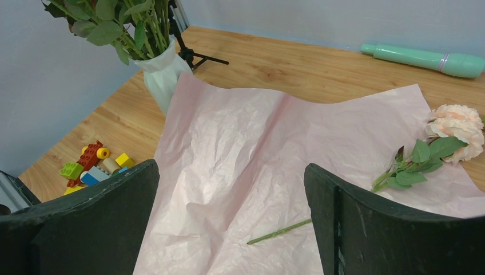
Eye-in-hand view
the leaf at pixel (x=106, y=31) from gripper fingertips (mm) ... 239
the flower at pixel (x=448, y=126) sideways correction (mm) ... 333 right
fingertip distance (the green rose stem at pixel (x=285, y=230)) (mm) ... 292
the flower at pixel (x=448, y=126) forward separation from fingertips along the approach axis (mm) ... 175
